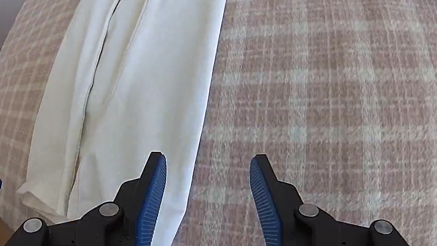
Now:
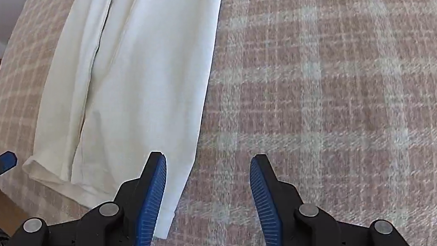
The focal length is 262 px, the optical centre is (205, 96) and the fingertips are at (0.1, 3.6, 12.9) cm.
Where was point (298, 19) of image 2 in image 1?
[289, 81]
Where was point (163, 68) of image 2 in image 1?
[159, 116]
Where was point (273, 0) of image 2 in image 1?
[267, 58]
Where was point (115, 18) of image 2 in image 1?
[111, 51]
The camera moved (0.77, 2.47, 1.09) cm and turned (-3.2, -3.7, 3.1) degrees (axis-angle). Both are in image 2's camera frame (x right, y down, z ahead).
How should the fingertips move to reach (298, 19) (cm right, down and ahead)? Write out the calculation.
Match in image 1: (289, 81)
Lens distortion: too large to triangulate
Depth by eye ≈ 14.6 cm
Right of the camera ≈ 5.6 cm
Down from the camera ≈ -4.7 cm
Offset = (right, down, depth) − fingertips = (5.6, -4.7, 14.6) − (0.1, 3.6, 12.9) = (5.5, -8.3, 1.7) cm
Would the fingertips close on that exact spot? no
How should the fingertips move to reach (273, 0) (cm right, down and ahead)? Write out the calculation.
Match in image 1: (267, 58)
Lens distortion: too large to triangulate
Depth by eye ≈ 16.1 cm
Right of the camera ≈ 4.5 cm
Down from the camera ≈ -6.4 cm
Offset = (right, down, depth) − fingertips = (4.5, -6.4, 16.1) − (0.1, 3.6, 12.9) = (4.4, -10.0, 3.2) cm
Would the fingertips close on that exact spot? no
